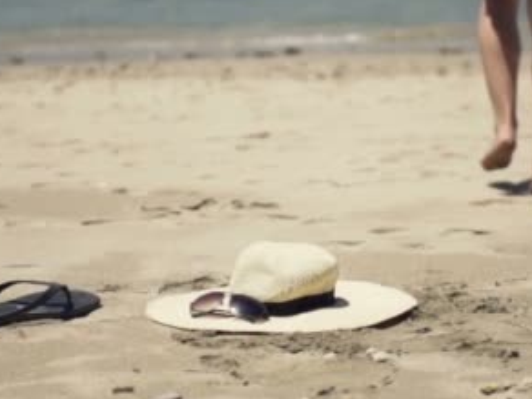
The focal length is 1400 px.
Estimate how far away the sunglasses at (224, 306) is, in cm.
336.7
